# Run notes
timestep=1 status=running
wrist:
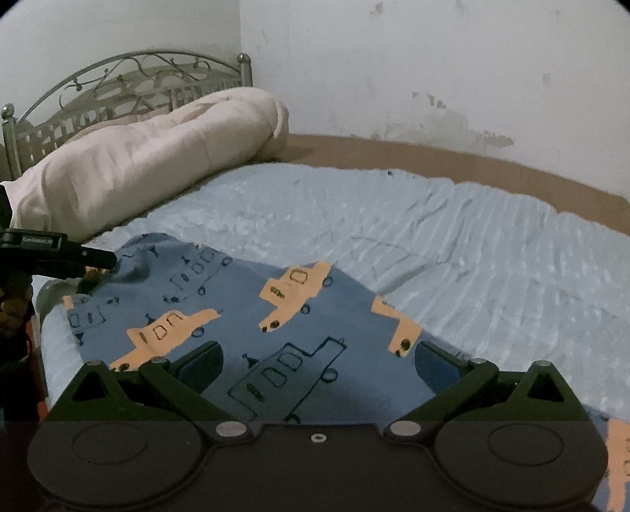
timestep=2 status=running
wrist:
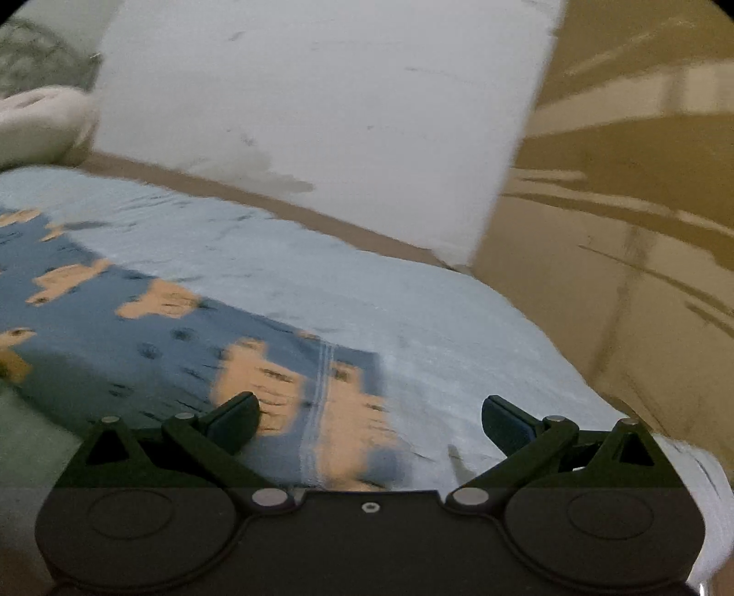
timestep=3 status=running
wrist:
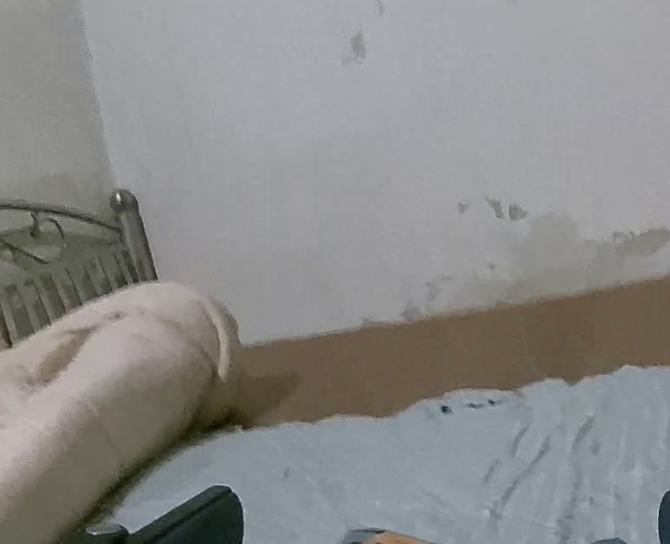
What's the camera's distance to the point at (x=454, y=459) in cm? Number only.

57.6

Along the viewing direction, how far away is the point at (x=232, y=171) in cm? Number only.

184.3

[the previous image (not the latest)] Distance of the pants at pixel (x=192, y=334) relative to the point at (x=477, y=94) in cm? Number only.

150.5

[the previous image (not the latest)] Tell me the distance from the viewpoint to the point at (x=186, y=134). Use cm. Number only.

126.5

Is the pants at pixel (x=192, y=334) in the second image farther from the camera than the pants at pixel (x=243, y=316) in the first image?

No

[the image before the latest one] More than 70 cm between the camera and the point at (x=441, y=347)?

No

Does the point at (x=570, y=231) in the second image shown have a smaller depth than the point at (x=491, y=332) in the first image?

No

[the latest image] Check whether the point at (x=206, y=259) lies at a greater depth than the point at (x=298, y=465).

Yes

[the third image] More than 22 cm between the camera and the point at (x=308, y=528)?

Yes

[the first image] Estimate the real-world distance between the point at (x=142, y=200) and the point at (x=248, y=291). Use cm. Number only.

42.4

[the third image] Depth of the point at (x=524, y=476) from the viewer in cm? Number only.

49.5

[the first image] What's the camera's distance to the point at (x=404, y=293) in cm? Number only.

25.4

